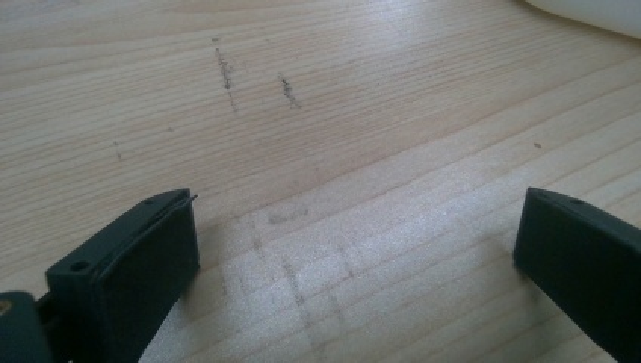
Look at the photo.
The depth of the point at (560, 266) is 0.07 metres.
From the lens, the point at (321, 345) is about 0.09 metres away.
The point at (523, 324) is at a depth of 0.09 metres.
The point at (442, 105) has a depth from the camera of 0.12 metres.
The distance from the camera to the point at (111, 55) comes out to 0.14 metres.
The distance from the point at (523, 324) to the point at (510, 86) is 0.09 metres.
